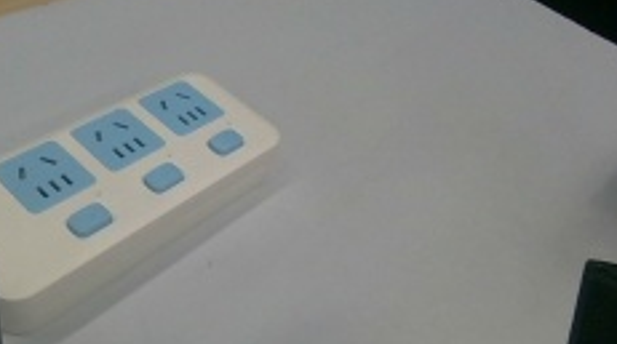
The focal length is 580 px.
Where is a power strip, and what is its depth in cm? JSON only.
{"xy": [105, 196], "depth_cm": 25.6}
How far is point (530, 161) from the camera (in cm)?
38.0
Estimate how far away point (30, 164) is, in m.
0.259
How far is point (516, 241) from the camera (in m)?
0.330
